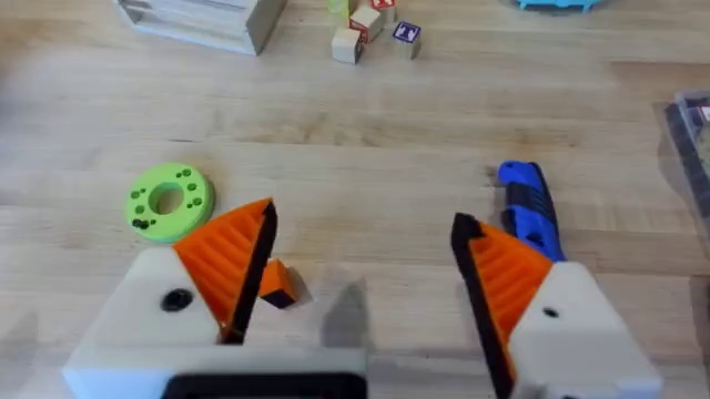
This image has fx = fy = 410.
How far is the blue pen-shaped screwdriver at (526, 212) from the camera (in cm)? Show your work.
Real size: about 5.0 cm
Edges: (502, 217), (553, 207)
Size in the image = sqrt((553 - 502)^2 + (217 - 207)^2) = 52 px
Depth = focal length * real size / size in the image = 410 * 5.0 / 52 = 39.4 cm
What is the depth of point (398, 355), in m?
0.386
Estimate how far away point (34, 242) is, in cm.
43.5
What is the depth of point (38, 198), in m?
0.455
